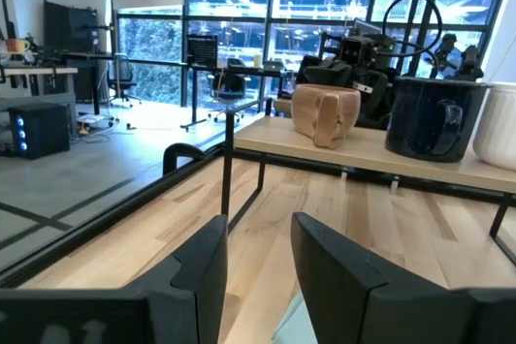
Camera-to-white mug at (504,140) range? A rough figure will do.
32 centimeters
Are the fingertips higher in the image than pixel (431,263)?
yes
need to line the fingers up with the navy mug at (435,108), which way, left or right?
right
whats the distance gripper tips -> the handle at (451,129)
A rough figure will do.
31 centimeters
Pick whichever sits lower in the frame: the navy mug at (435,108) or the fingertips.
the fingertips
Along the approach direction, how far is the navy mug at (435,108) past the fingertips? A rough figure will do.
25 centimeters
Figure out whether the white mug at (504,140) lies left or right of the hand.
right
